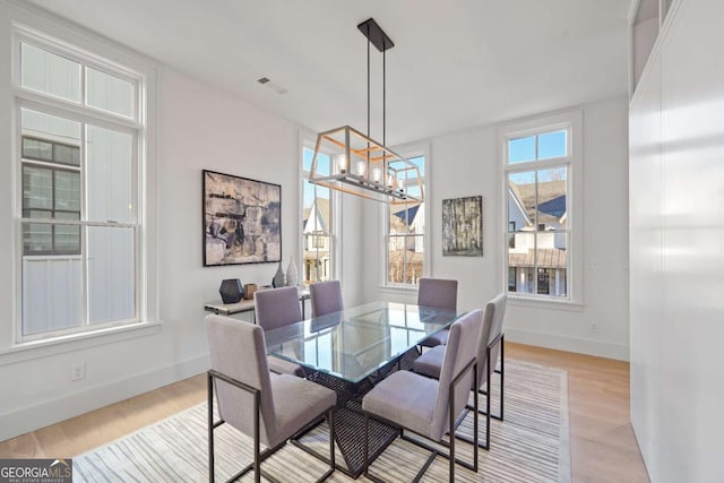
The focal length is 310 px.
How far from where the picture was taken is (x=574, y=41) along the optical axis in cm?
258

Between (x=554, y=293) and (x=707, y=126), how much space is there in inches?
132

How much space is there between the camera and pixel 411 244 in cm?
530

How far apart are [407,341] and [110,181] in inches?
114

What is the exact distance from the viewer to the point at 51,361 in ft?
7.57

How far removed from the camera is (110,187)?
272 cm

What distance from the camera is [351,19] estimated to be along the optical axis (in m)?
2.32

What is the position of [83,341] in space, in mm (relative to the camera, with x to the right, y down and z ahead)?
(-2230, 796, 2453)

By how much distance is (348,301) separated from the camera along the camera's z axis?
540 centimetres

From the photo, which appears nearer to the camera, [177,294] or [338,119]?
[177,294]

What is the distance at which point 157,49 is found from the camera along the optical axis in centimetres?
268

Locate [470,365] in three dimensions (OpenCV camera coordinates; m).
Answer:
(0.61, 0.70, 1.73)

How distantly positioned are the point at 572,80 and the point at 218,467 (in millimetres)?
4551

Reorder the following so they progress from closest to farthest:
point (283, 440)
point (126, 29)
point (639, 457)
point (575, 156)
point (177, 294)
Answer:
1. point (283, 440)
2. point (639, 457)
3. point (126, 29)
4. point (177, 294)
5. point (575, 156)

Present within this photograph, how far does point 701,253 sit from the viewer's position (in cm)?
118

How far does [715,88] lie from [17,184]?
3.87 meters

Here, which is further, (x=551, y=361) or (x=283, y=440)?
(x=551, y=361)

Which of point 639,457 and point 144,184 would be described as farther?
point 144,184

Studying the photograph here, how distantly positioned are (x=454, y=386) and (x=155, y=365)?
9.18 ft

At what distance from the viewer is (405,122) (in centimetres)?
431

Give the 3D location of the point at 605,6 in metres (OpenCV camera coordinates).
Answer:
(1.75, -1.69, 2.20)

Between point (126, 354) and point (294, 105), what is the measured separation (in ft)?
10.3

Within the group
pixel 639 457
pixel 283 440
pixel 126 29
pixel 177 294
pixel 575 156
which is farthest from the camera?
pixel 575 156
